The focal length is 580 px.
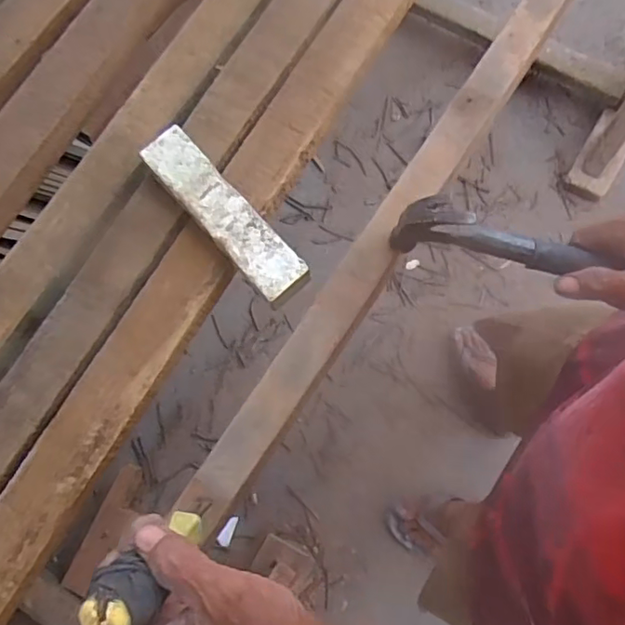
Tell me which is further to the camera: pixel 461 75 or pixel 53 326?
pixel 461 75

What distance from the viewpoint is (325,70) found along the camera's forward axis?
1.963ft

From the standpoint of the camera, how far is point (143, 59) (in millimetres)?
709

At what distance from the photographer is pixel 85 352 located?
1.802ft

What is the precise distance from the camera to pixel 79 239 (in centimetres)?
57.7

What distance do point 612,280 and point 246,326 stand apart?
94.5cm

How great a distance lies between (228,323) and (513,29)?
2.887ft

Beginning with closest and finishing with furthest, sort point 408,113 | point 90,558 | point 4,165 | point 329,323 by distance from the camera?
point 329,323
point 4,165
point 90,558
point 408,113

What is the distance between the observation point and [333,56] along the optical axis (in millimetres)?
602

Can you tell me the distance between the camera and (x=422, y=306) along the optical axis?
1.308 m

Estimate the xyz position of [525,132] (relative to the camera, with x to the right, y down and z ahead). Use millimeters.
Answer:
(534, -452, 1457)

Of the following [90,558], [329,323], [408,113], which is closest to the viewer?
[329,323]

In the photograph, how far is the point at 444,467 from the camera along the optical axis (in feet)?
4.041

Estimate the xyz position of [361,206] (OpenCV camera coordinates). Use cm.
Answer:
(12.2, -26.7, 145.2)

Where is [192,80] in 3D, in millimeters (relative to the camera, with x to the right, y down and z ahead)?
(-133, -255, 638)

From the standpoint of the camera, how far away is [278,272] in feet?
1.732

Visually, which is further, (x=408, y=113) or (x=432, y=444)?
(x=408, y=113)

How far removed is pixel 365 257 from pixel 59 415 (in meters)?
0.312

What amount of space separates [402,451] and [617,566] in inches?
36.72

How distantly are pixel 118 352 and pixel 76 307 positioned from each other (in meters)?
0.059

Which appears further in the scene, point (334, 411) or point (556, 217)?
point (556, 217)

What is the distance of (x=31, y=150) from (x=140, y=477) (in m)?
0.837

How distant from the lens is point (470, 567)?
0.590 m
